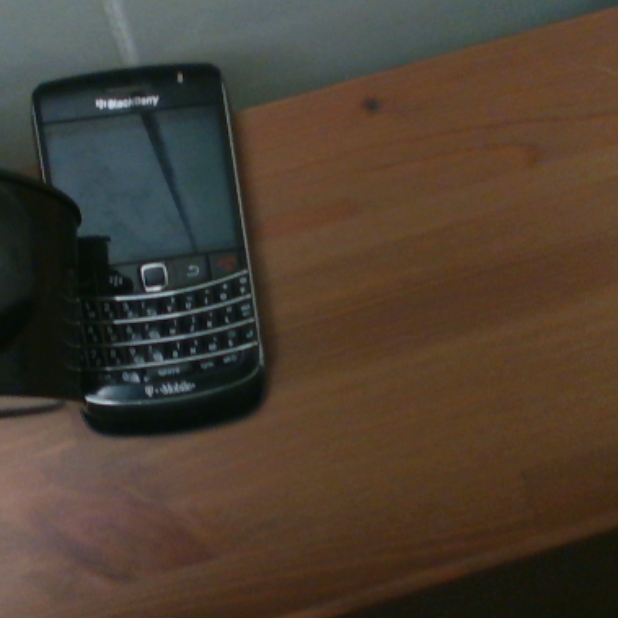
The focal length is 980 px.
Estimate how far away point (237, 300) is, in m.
0.302
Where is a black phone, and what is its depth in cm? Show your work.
Pixel: (132, 141)
Opposite edges: (124, 69), (177, 428)
Span in the image = sqrt((177 - 124)**2 + (428 - 69)**2) = 363 px
Physical span ~ 11.0 cm
Depth = focal length * physical span / span in the image = 980 * 11.0 / 363 = 29.7 cm
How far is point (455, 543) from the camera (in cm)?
31.7
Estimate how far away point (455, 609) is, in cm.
31.5
